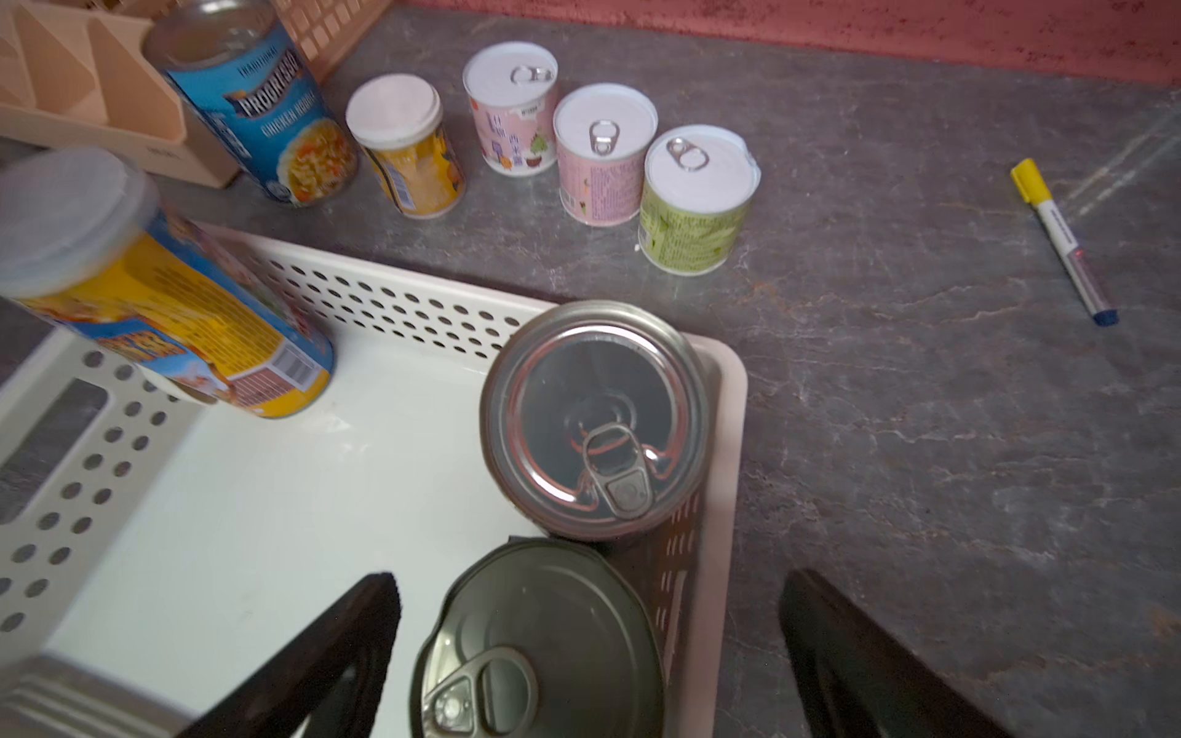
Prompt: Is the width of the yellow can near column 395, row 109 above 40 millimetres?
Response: Yes

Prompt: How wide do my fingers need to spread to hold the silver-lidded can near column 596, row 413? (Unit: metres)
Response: 0.084 metres

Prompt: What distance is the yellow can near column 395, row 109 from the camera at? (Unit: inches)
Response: 11.5 inches

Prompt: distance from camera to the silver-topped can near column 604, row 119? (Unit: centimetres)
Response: 30.1 centimetres

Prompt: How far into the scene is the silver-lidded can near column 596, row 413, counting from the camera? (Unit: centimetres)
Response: 15.5 centimetres

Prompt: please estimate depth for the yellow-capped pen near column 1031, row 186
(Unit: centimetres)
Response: 32.5 centimetres

